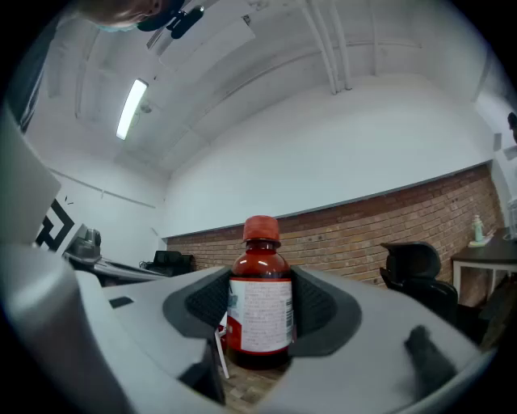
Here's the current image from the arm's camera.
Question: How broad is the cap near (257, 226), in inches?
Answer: 0.8 inches

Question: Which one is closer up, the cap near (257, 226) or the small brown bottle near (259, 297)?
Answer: the small brown bottle

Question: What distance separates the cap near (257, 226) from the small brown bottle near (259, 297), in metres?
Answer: 0.056 metres

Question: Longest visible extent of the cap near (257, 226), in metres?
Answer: 0.030 metres

